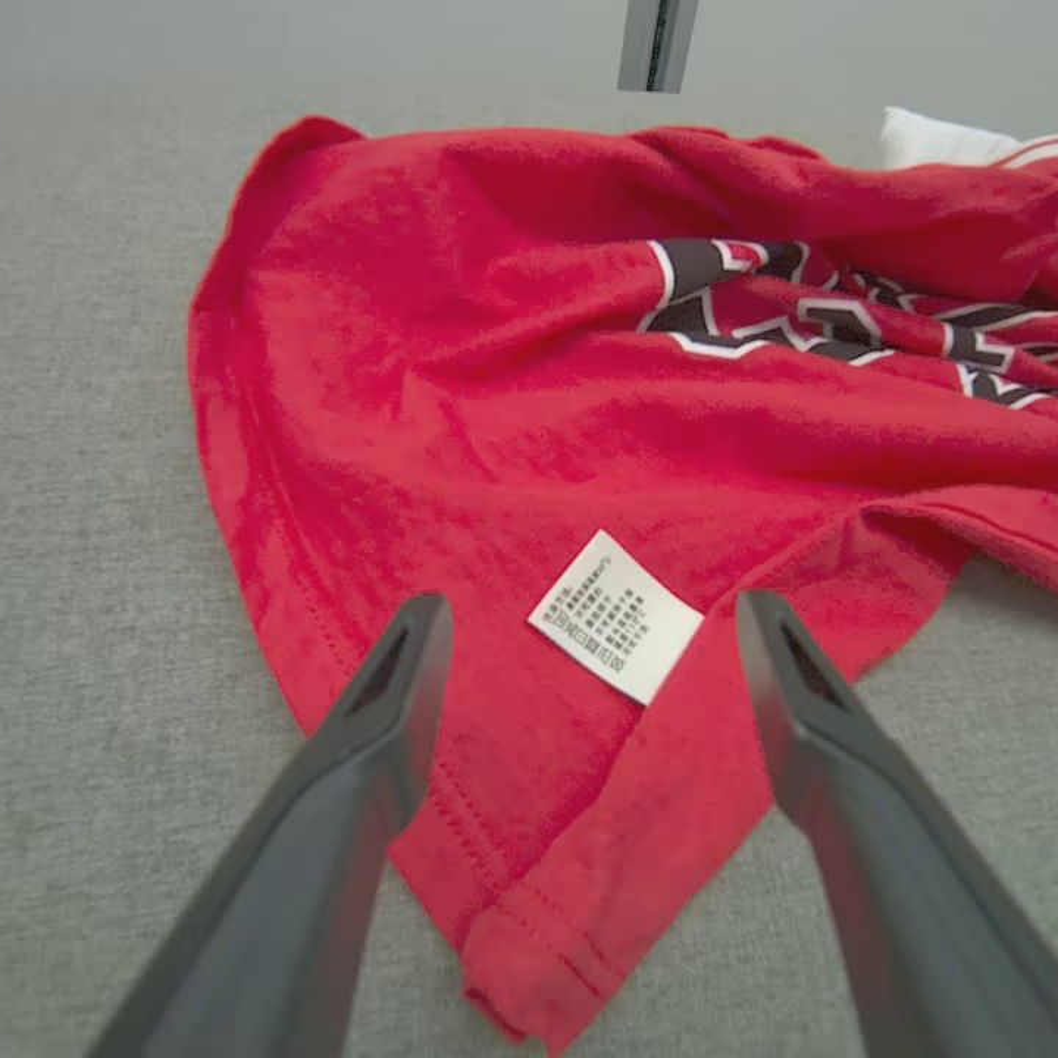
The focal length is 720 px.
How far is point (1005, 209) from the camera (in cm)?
19.1
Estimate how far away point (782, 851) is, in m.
0.151
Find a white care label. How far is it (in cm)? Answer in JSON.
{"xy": [616, 617], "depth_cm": 15.8}
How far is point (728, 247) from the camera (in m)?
0.210
